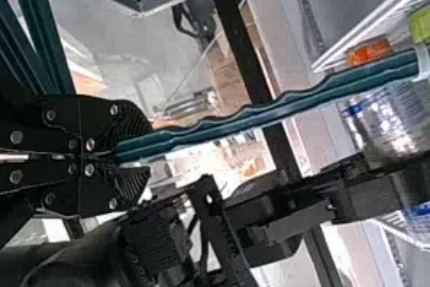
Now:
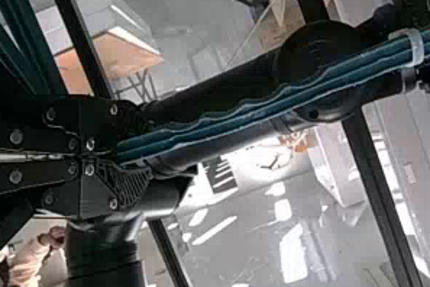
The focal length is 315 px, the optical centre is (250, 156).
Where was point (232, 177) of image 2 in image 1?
hidden
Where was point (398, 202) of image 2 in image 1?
[329, 231]
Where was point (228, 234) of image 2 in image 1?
hidden
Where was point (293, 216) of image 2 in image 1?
hidden
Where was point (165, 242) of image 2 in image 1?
hidden
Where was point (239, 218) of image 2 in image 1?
hidden
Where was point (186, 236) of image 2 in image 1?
hidden
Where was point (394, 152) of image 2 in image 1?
hidden
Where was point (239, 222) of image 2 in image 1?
hidden
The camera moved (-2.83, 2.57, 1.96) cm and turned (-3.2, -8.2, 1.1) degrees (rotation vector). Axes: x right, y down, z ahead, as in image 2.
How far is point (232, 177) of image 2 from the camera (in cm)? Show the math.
Match in image 1: hidden, so can't triangulate
Depth by eye ≈ 69.7 cm
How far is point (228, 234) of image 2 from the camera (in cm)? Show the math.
Match in image 1: hidden, so can't triangulate
Depth by eye ≈ 71.9 cm
